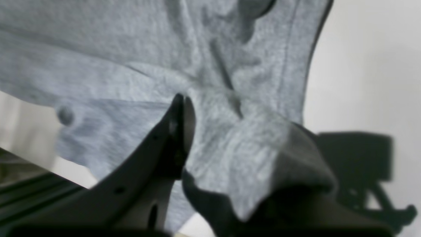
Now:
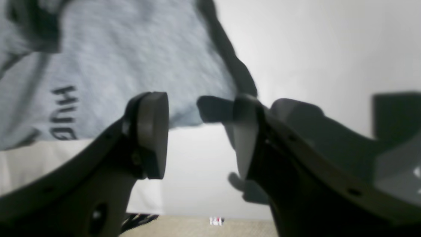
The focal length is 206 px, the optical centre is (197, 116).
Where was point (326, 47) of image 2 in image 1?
[417, 161]
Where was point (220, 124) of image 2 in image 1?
hidden
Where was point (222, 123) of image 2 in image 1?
hidden
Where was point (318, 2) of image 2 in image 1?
out of view
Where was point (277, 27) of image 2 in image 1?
[379, 123]
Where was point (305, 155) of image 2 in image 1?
on the gripper
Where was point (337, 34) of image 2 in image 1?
out of view
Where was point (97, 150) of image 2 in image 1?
on the gripper
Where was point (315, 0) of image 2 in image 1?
out of view
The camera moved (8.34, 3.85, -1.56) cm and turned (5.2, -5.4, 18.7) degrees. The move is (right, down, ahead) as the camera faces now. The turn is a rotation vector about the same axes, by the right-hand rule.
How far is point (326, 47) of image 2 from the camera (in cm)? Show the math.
In image 1: (417, 161)
Lens distortion: too large to triangulate
Depth ~ 14.2 cm
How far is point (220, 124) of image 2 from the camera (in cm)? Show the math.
In image 1: hidden, so can't triangulate
Depth ~ 18.0 cm
